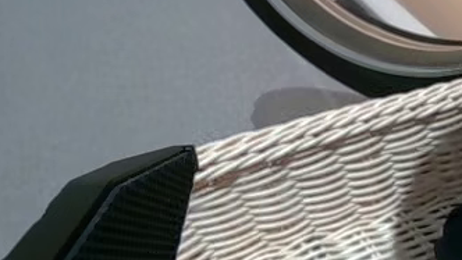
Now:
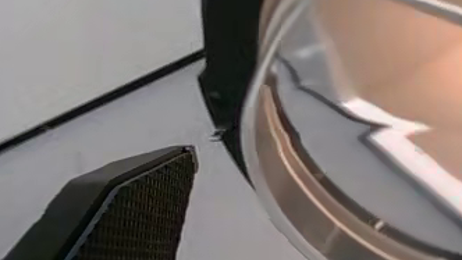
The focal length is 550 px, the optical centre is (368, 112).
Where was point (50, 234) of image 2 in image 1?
on the gripper
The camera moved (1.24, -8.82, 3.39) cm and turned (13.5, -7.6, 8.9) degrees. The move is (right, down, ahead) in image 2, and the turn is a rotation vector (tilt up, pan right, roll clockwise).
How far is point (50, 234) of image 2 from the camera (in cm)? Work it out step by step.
In image 1: it moves with the camera, so can't triangulate
Estimated depth ≈ 7.5 cm
